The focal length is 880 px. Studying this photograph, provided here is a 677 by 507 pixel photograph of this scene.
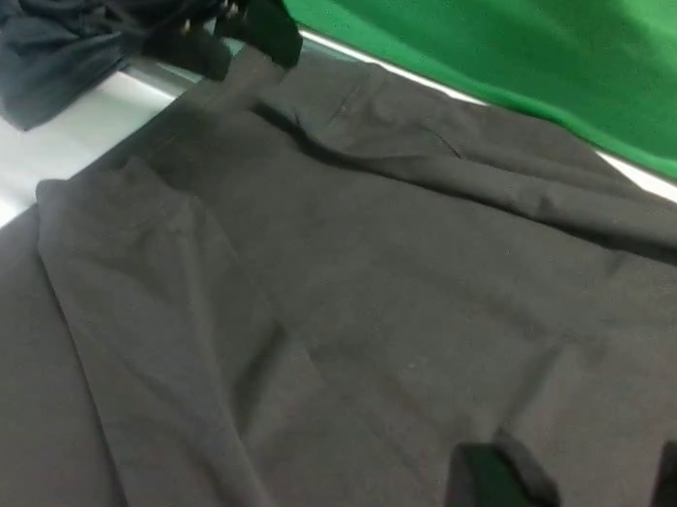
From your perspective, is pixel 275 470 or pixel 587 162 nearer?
pixel 275 470

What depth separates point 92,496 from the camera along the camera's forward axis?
441 millimetres

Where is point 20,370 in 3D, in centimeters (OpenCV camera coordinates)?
(-18.0, 6.6, 48.3)

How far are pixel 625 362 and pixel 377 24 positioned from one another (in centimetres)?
31.7

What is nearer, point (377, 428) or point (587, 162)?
point (377, 428)

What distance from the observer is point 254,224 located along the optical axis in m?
0.575

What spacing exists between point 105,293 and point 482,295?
0.231m

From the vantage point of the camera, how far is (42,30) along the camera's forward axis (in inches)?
26.23

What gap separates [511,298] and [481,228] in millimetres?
58

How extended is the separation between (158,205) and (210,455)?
0.189 m

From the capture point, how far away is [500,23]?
0.633m

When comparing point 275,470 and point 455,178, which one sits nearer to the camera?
point 275,470

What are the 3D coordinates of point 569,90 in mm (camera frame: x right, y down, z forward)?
(160, -114, 636)

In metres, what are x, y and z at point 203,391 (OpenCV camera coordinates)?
(-0.076, 0.078, 0.488)

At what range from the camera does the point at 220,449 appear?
1.523 ft

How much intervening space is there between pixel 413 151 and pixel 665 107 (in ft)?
0.544

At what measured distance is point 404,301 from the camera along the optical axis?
0.540 meters

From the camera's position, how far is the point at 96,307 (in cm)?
51.9

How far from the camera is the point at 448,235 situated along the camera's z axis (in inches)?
22.75

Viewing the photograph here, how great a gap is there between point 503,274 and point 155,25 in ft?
0.853

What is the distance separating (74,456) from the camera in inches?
17.88
